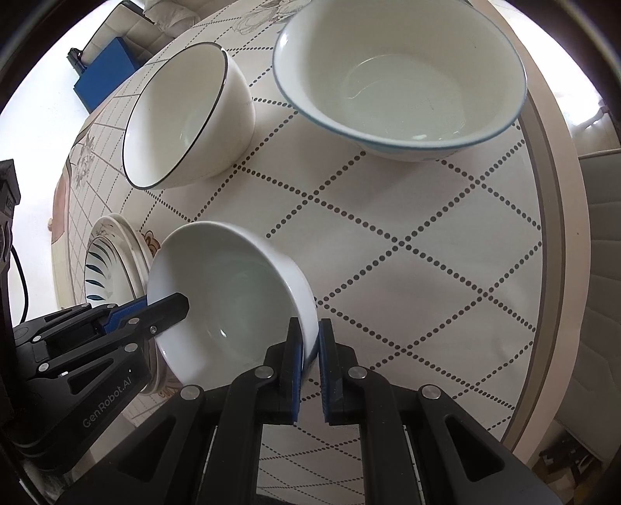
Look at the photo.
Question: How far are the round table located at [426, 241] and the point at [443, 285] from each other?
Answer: Approximately 28 mm.

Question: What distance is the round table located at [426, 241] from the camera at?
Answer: Approximately 126 mm.

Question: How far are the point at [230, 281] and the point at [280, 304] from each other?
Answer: Approximately 36 mm.

